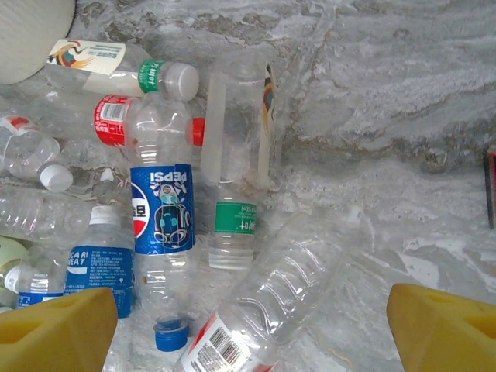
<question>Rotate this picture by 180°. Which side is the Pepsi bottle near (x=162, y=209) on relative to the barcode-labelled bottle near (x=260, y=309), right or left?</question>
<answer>right</answer>
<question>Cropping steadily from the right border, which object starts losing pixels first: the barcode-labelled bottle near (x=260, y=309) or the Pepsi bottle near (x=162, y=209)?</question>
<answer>the barcode-labelled bottle</answer>
